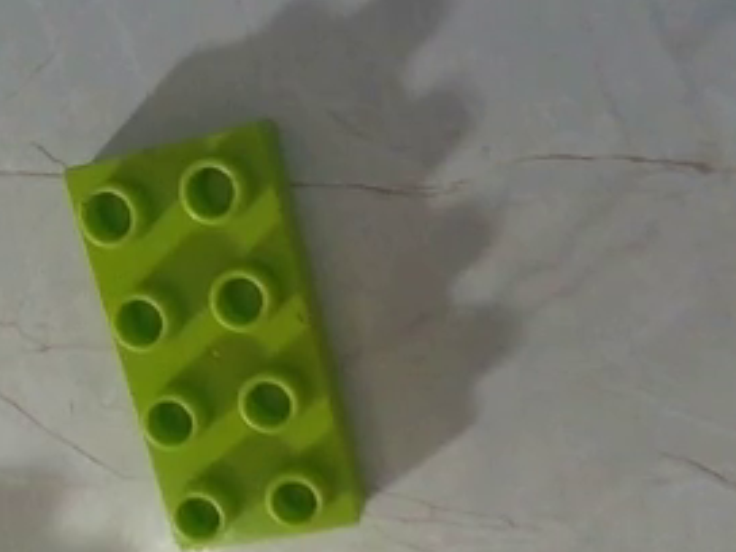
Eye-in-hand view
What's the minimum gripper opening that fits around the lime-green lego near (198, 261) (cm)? It's about 3.2 centimetres across.
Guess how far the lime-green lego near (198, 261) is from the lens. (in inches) 6.2 inches or so.
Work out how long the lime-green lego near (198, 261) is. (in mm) around 61 millimetres
